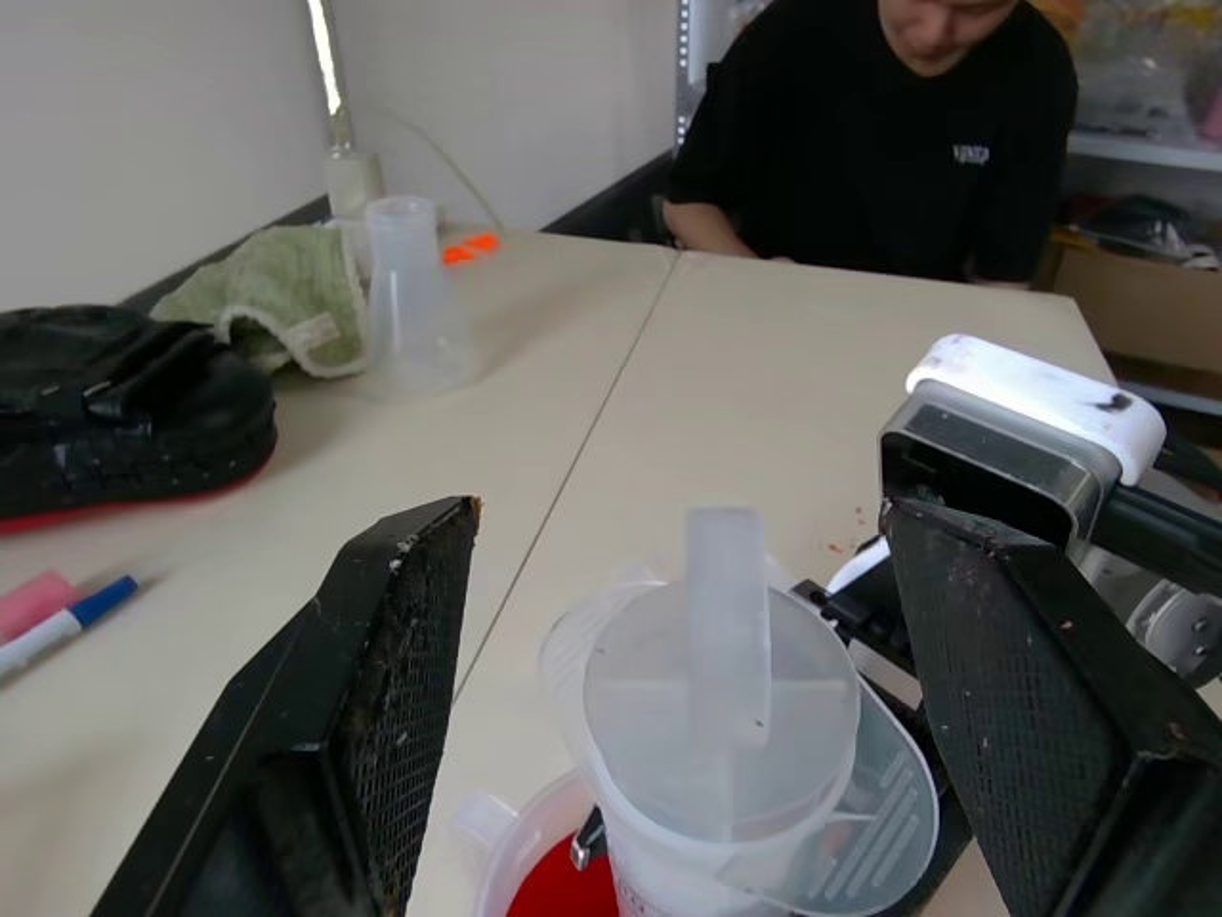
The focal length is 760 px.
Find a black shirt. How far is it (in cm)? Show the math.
Location: (888, 134)
Edge pixels: (697, 107), (1065, 150)
Apparent span = √((1065 − 697)² + (150 − 107)²) = 371 px
Real span ≈ 47.5 cm
Distance = focal length × real span ÷ apparent span = 760 × 47.5 ÷ 371 = 97.3 cm
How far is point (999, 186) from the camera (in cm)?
97.1
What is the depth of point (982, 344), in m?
0.148
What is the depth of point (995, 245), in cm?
100.5
